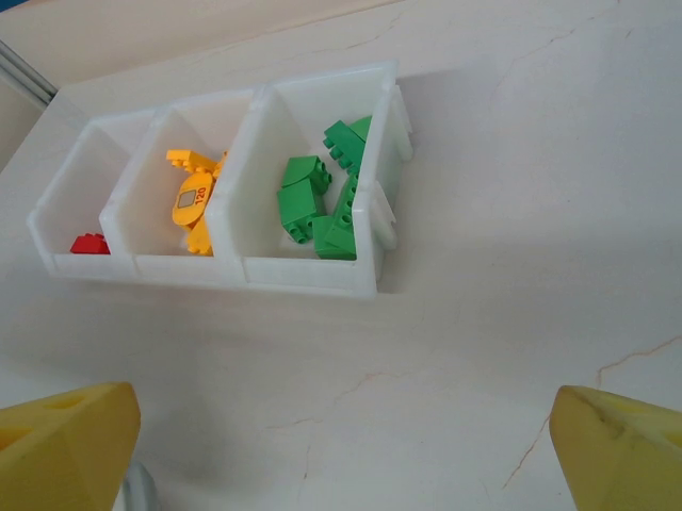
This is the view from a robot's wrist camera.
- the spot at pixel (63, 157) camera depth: 25 inches
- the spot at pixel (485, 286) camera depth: 11 inches
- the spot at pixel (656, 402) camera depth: 9 inches
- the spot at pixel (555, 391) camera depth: 10 inches
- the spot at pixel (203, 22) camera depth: 24 inches
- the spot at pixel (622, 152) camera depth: 12 inches
